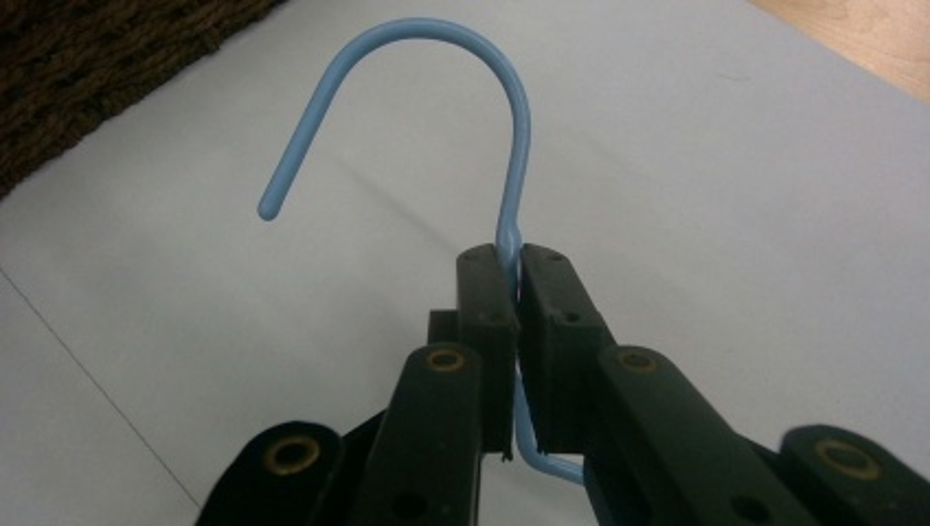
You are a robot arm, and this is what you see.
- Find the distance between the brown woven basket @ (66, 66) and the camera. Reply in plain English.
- It's 167 millimetres away.
